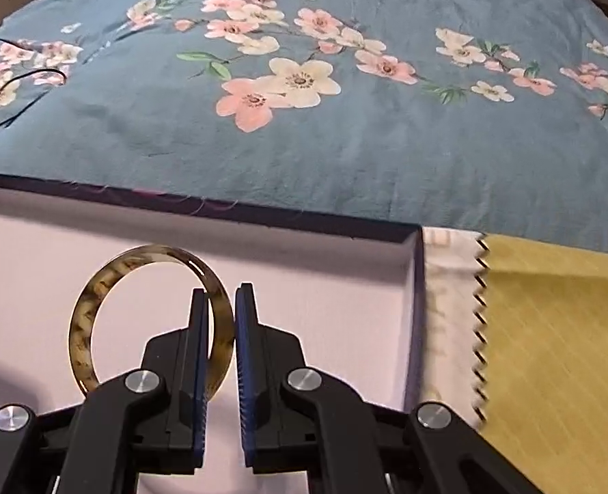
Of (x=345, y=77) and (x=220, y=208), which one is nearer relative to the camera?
(x=220, y=208)

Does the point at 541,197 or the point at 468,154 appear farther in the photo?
the point at 468,154

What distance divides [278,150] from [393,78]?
0.205 m

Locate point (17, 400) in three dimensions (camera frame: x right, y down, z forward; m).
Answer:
(-0.133, 0.080, 0.159)

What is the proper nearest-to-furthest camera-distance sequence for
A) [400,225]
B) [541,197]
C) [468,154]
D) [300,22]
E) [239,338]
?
[239,338] < [400,225] < [541,197] < [468,154] < [300,22]

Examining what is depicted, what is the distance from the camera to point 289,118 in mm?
405

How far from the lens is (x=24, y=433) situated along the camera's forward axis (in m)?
0.056

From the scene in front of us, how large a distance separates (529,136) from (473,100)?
3.38 inches

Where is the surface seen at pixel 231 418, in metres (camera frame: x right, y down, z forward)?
(-0.027, 0.072, 0.164)

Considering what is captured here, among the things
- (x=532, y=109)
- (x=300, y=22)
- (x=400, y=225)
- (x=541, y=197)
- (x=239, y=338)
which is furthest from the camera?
(x=300, y=22)

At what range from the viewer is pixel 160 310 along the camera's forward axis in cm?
19.7

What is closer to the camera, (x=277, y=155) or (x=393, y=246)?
(x=393, y=246)

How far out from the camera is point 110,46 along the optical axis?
1.767 feet

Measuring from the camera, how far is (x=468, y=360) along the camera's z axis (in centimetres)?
17.8

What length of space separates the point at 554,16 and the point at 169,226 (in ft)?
2.972

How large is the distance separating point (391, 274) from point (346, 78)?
0.327m

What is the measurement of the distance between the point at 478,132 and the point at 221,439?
0.382 metres

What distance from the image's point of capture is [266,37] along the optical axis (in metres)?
0.513

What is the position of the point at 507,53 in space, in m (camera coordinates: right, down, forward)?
(0.352, -0.298, 0.583)

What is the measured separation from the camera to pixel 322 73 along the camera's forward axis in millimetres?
464

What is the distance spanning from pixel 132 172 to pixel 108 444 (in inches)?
14.34

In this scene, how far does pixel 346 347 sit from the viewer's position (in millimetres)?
185

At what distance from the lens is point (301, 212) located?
0.660 ft
